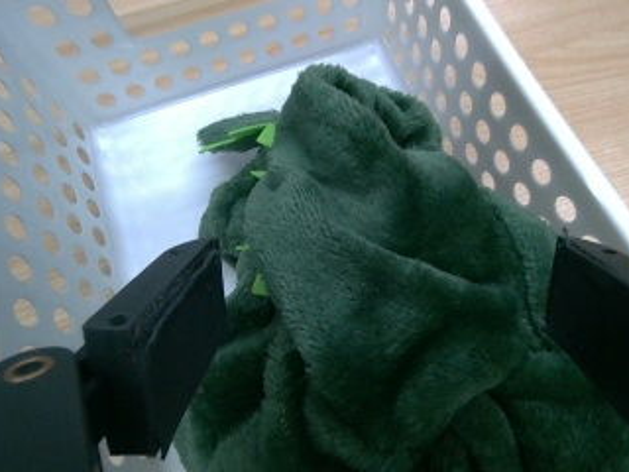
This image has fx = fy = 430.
So how far away from us is the white perforated basket at (42, 158) in this picture? Reply in plain English. Answer: 6.5 in, roughly.
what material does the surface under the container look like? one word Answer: wood
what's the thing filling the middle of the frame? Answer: dark green plush fabric
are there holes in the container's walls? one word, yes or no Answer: yes
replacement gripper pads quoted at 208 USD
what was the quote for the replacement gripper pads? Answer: 208 USD
